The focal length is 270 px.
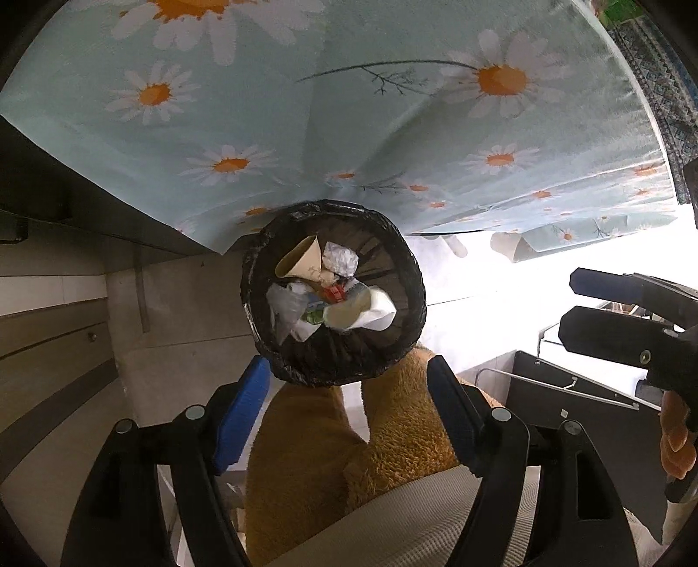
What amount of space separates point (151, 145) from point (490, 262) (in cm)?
124.5

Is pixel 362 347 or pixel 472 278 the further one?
pixel 472 278

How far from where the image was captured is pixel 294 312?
0.390 meters

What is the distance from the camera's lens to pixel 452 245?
102.7 centimetres

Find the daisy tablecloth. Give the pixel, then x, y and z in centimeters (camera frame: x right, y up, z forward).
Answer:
(349,109), at (0.0, 8.3, 10.2)

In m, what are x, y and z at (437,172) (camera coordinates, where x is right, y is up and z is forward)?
(0.071, 0.096, 0.195)

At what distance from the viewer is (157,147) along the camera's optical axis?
9.0cm

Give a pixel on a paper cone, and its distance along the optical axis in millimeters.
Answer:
(301, 261), 389 millimeters

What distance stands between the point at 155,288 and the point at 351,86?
88.5 centimetres

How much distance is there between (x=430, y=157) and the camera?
164mm

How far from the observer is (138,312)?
0.683 metres

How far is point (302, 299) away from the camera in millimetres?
397

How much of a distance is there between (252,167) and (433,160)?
0.126 m

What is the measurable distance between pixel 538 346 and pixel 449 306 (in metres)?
0.763

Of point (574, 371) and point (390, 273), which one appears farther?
point (574, 371)

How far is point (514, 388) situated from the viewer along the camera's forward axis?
1120 millimetres

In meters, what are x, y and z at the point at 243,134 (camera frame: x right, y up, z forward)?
(-0.053, 0.078, 0.111)

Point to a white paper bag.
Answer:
(371, 309)

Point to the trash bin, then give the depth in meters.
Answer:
(410,270), 0.384 meters

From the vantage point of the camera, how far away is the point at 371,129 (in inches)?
4.96

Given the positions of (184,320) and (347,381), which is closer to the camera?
(347,381)
